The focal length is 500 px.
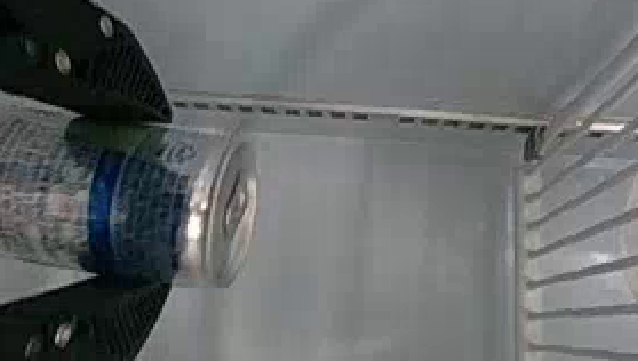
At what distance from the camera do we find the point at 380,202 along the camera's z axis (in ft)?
1.045

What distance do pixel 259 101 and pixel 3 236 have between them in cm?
16.5

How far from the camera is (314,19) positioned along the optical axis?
218 mm

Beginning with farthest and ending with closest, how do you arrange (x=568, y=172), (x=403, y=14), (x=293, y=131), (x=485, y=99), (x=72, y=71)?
1. (x=293, y=131)
2. (x=485, y=99)
3. (x=568, y=172)
4. (x=403, y=14)
5. (x=72, y=71)

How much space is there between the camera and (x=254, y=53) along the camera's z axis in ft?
0.825

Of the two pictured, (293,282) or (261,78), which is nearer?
(261,78)

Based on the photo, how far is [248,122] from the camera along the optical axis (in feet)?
1.072

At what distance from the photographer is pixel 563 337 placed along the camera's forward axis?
0.299 m

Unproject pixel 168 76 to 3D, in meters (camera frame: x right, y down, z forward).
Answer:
(-0.085, -0.059, 0.285)

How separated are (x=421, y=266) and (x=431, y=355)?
0.176ft

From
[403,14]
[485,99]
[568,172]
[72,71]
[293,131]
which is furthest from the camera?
[293,131]

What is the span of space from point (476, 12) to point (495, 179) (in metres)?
0.142

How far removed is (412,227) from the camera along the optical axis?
314mm

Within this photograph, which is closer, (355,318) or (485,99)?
(485,99)

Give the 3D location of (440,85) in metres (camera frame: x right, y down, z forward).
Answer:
(0.065, -0.050, 0.264)

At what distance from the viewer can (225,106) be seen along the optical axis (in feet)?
1.018

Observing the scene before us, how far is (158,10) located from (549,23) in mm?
167

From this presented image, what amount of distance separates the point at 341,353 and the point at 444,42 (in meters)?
0.189

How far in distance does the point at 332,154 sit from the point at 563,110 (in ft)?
0.459

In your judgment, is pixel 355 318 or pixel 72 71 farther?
pixel 355 318

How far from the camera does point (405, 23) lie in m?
0.214

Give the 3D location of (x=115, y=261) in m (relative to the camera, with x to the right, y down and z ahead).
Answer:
(-0.063, 0.025, 0.156)

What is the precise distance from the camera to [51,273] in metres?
0.305
